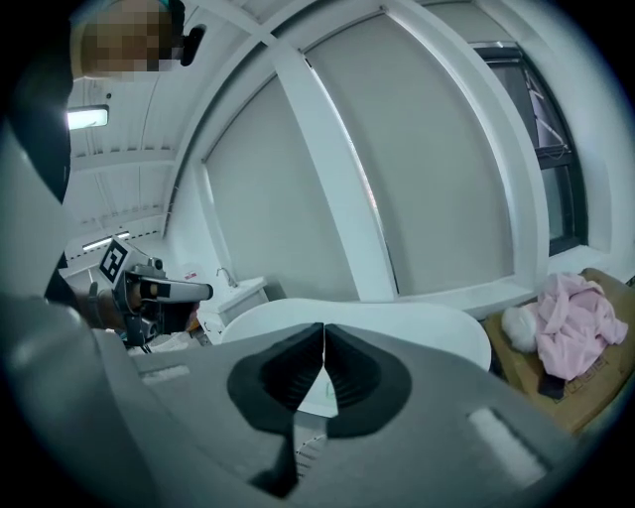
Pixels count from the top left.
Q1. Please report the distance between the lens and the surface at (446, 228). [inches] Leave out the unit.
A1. 28

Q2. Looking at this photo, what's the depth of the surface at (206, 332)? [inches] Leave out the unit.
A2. 55

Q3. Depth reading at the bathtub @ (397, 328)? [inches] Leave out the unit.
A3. 30

